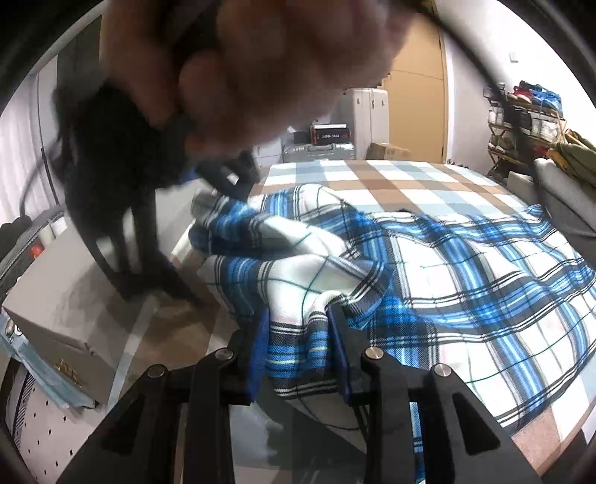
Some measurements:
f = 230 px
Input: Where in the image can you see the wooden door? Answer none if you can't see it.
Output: (417, 112)
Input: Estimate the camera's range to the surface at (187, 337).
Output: 195 mm
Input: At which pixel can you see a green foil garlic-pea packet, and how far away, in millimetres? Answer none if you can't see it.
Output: none
